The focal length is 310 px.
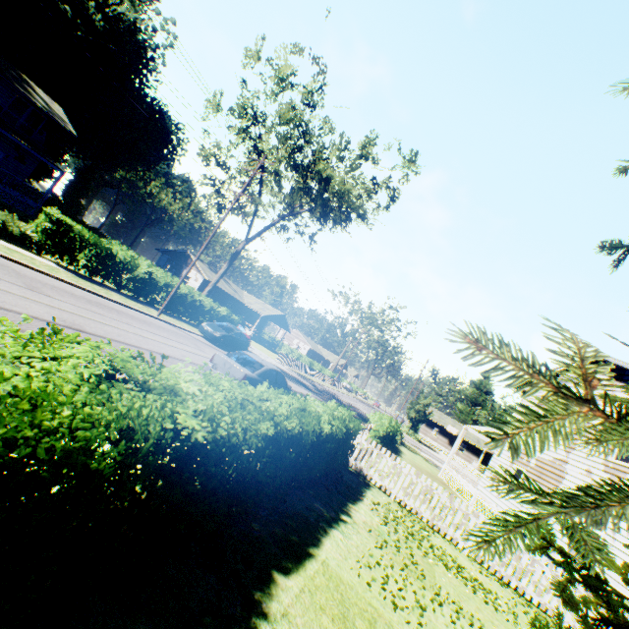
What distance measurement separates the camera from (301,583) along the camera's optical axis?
434 centimetres

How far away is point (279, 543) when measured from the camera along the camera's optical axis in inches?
194

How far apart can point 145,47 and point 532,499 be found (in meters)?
63.1

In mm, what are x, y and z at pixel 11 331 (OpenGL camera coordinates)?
(-2103, -119, -2182)

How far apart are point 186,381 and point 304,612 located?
3212 mm

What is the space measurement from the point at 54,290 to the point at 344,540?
12.3 m

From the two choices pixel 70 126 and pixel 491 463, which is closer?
pixel 491 463

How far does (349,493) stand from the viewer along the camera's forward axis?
8.87 meters

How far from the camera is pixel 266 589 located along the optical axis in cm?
390

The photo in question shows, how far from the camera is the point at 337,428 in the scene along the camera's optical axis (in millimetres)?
7059

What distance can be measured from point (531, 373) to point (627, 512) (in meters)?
0.85

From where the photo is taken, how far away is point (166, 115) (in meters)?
49.6

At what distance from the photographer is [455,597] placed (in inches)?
261

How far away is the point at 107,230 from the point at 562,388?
318ft

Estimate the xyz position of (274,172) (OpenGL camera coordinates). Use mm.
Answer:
(-3601, 12848, -28453)

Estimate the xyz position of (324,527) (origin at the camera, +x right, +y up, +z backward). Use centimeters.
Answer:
(20, -422, -623)

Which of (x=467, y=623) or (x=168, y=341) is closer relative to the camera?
(x=467, y=623)

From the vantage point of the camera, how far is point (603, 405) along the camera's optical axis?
1778 mm

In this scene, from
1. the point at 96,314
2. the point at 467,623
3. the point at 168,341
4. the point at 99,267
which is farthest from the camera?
the point at 99,267

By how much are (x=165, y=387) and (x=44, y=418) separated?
1.45 m

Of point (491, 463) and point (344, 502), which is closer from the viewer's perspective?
point (344, 502)

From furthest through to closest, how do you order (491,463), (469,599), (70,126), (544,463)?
(70,126)
(491,463)
(544,463)
(469,599)

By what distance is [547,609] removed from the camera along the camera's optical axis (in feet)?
28.7
